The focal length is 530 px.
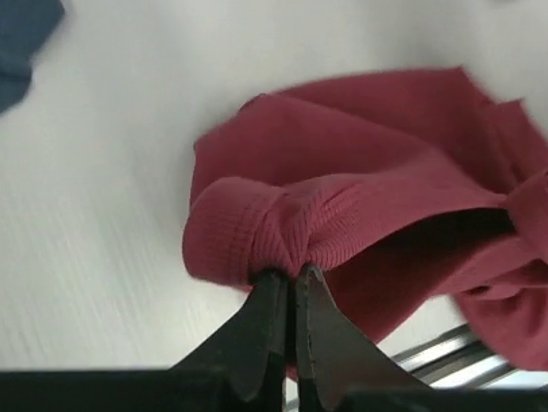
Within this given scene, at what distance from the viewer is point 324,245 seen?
0.15 m

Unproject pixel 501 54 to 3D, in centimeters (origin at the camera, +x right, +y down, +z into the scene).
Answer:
(15.4, -10.2, 35.1)

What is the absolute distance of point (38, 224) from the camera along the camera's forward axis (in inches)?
11.82

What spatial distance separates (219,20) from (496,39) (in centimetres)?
18.5

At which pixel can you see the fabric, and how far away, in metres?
(390,196), 0.172 metres

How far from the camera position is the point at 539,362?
361 mm

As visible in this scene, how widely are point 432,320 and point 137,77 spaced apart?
0.24m

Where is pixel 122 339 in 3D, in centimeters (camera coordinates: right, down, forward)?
(-9.0, 7.9, 31.4)

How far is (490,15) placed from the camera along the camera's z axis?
34.8 cm

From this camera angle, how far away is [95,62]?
0.986 ft

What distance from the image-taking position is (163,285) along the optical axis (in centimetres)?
31.7

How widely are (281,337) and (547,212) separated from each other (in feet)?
0.50

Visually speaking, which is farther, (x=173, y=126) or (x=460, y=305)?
(x=460, y=305)

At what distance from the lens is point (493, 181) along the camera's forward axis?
12.72 inches

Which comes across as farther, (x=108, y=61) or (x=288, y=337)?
(x=108, y=61)

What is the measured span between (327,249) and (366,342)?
6.1 cm

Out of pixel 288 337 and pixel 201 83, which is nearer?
pixel 288 337

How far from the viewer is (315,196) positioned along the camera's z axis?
15.1 centimetres
